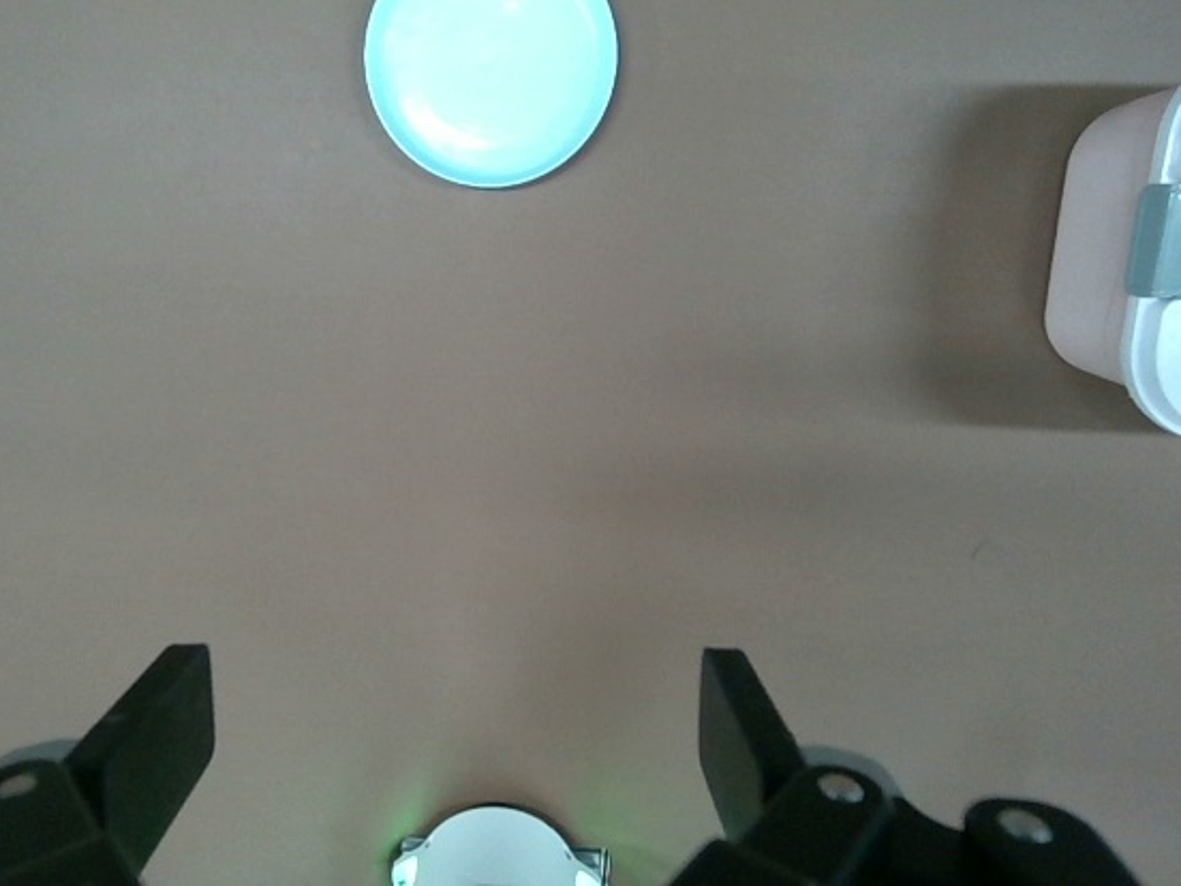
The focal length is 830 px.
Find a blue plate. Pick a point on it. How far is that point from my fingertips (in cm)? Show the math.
Where the fingertips would meet: at (455, 695), depth ≈ 16.4 cm
Blue plate: at (493, 50), depth ≈ 61.4 cm
Forward = object depth − fingertip depth = 61.4 − 16.4 = 45.0 cm
Right of the fingertips ≈ 0.0 cm
Down from the fingertips ≈ -30.8 cm
Straight-line distance = √(forward² + right² + down²) = √(45.0² + 0.0² + (-30.8)²) = 54.5 cm
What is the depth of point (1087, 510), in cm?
66.2
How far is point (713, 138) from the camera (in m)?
0.623
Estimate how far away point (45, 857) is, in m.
0.086
